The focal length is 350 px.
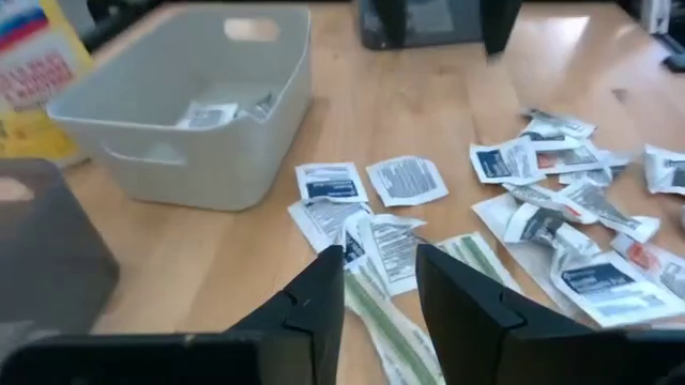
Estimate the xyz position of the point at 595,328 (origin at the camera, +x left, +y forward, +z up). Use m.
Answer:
(-0.135, 0.185, -0.072)

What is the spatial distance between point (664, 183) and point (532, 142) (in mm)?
92

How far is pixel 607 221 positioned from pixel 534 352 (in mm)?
236

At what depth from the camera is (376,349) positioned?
7.33 inches

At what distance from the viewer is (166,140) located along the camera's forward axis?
0.672 feet

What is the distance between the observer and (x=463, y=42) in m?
0.43

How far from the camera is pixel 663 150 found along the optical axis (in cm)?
27.1

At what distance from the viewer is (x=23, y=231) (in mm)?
155

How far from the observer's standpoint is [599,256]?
216mm

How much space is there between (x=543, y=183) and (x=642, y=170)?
81 millimetres

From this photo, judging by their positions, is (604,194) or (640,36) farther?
(640,36)

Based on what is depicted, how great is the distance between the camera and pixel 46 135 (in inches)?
10.78

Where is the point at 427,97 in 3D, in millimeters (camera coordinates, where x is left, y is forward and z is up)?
(-84, 354, 100)

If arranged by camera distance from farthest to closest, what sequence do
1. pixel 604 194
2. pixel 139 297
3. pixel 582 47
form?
pixel 582 47 > pixel 604 194 > pixel 139 297

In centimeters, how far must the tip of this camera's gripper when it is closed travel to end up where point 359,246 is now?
11.9

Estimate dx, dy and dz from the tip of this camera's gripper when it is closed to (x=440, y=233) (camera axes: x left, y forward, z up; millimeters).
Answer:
(-55, 127, -7)

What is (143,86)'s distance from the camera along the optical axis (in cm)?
29.9

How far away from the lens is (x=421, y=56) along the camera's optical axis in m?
0.42

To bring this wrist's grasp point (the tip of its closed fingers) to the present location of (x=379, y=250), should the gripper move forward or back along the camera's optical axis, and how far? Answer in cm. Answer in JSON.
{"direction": "forward", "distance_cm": 11.4}

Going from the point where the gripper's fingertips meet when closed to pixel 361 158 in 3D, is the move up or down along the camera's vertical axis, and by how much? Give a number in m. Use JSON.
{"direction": "up", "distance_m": 0.050}

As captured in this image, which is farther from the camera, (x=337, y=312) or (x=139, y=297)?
(x=139, y=297)

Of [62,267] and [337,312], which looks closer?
[337,312]

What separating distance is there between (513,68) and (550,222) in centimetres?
23.1

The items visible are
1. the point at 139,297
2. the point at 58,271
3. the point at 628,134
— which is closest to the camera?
the point at 58,271

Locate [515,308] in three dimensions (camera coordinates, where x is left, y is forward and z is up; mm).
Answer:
(-32, 65, -21)

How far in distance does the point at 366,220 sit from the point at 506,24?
0.14m

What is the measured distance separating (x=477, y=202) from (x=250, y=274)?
0.17m
